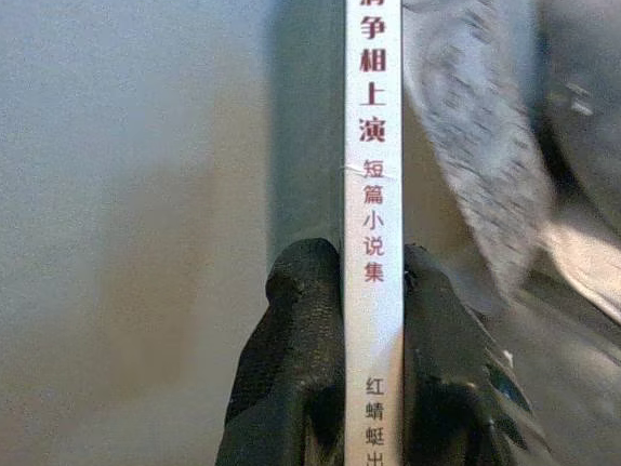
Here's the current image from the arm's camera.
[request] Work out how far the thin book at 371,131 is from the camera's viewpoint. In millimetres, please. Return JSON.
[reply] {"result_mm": 73}
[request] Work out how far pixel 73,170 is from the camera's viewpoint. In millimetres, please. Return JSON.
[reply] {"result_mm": 350}
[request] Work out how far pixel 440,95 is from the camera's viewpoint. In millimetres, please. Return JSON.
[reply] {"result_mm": 345}
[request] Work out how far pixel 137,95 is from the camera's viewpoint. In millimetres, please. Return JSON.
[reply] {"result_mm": 355}
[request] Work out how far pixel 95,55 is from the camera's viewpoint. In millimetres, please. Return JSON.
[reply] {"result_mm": 325}
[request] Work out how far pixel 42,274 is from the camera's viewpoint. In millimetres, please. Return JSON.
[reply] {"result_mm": 369}
